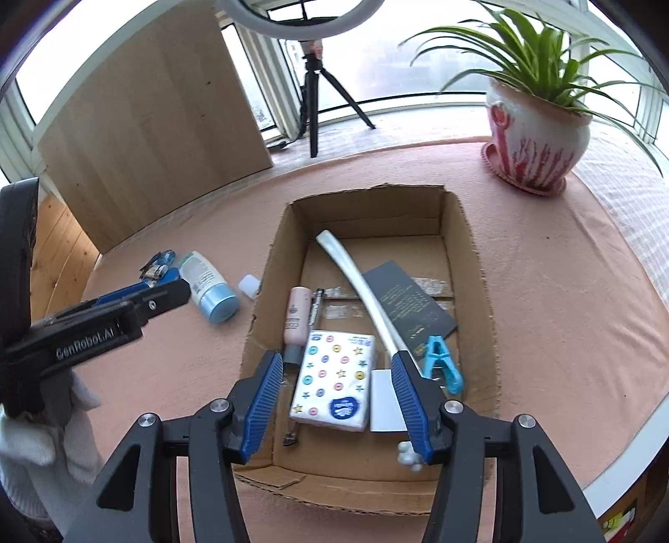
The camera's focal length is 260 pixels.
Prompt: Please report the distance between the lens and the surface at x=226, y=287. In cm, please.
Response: 28.9 centimetres

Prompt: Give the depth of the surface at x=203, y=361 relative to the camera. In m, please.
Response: 0.267 metres

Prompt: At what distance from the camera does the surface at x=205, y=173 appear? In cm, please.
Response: 44.3 centimetres

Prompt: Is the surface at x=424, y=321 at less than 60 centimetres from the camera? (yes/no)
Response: yes

